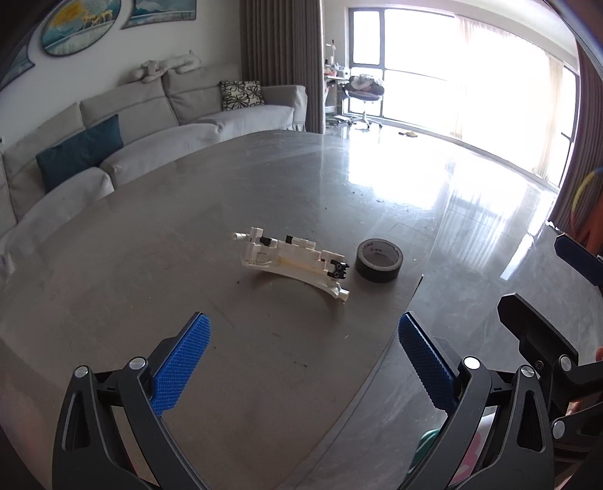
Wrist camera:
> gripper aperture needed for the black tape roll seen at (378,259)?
4.6 centimetres
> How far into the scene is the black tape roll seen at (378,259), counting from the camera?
22.4 centimetres
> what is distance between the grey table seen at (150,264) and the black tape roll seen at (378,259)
26.5 centimetres
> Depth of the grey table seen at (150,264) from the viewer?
24.3 centimetres
